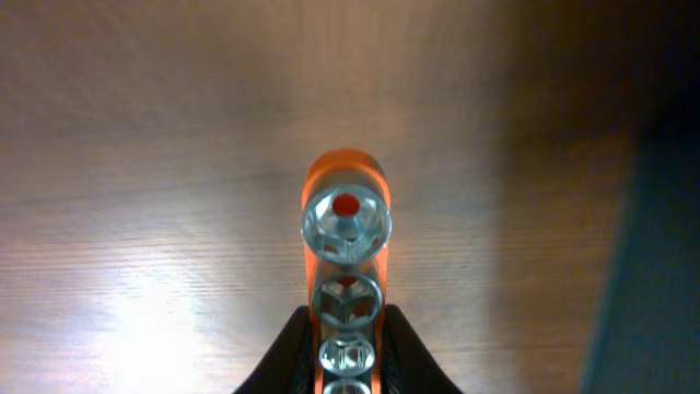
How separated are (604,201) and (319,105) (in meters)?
0.11

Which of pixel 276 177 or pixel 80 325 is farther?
pixel 80 325

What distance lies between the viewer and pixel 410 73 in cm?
11.8

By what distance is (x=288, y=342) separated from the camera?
0.234 ft

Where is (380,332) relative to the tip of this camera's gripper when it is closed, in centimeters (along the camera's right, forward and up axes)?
(0.7, -1.7, 0.4)

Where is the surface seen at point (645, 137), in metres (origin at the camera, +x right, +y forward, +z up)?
(0.101, 0.120, 0.021)

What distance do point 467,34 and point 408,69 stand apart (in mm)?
21

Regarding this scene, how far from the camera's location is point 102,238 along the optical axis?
14.2cm

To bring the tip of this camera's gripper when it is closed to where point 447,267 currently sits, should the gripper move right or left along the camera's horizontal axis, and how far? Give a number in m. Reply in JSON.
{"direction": "right", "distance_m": 0.039}

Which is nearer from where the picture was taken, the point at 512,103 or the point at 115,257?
the point at 512,103

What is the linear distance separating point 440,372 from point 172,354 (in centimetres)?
14.4

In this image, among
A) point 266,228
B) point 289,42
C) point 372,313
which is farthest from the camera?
point 266,228

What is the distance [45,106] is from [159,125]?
4.1 centimetres

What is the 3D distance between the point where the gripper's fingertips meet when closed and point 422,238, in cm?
5.3

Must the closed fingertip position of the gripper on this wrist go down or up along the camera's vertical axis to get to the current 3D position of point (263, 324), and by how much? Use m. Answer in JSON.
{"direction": "down", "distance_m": 0.021}

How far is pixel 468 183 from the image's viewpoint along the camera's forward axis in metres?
0.13

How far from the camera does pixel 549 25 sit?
110 mm

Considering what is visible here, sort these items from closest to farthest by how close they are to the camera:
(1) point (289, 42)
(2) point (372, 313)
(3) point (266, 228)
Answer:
(2) point (372, 313) → (1) point (289, 42) → (3) point (266, 228)

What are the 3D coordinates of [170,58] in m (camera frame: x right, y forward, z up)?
(-0.061, 0.119, 0.047)

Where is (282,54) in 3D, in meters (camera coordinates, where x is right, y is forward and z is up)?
(-0.023, 0.117, 0.047)

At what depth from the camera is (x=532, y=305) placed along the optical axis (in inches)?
5.71

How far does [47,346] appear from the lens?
16.1cm

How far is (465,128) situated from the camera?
123 millimetres

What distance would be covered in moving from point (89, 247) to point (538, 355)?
7.67 inches

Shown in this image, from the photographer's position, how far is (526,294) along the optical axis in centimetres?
14.4

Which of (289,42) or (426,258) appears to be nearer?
(289,42)

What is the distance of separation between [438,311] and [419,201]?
0.05 metres
